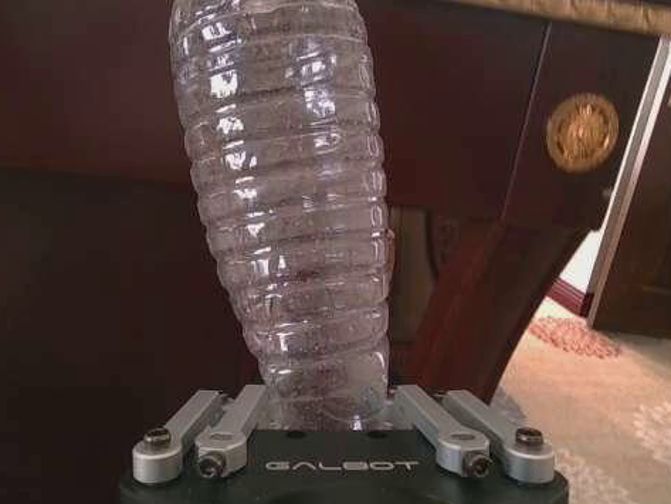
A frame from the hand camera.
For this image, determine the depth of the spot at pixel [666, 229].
1.86 m.
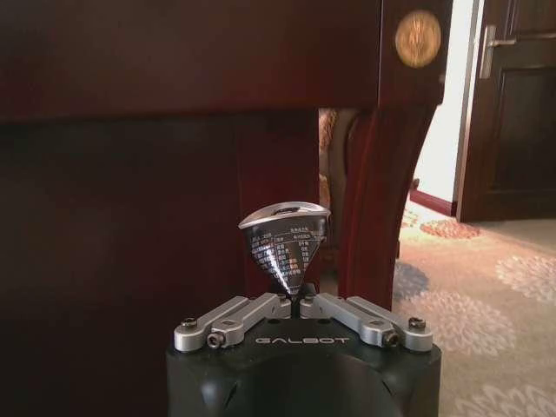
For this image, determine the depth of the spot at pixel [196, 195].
0.75 m.
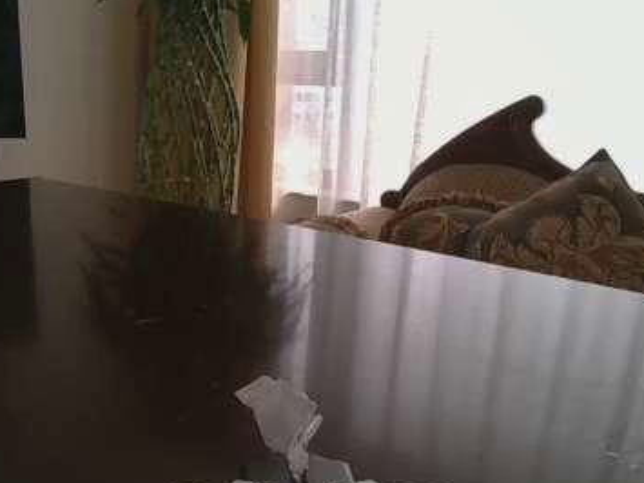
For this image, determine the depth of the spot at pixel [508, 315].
0.38 m.
